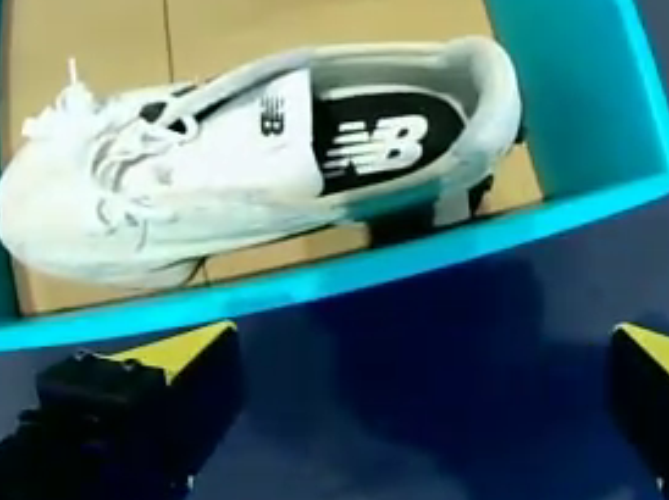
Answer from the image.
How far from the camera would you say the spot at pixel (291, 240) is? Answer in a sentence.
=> The camera sees the spot at pixel (291, 240) at a depth of 30.4 cm.
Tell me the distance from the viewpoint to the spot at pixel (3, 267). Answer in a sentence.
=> Looking through the camera, the spot at pixel (3, 267) is about 29.9 cm away.
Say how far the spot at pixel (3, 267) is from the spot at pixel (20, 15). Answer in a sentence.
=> The estimated distance from the spot at pixel (20, 15) to the spot at pixel (3, 267) is 17.8 cm.
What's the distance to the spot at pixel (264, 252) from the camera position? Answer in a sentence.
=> The camera is separated from the spot at pixel (264, 252) by 30.5 cm.
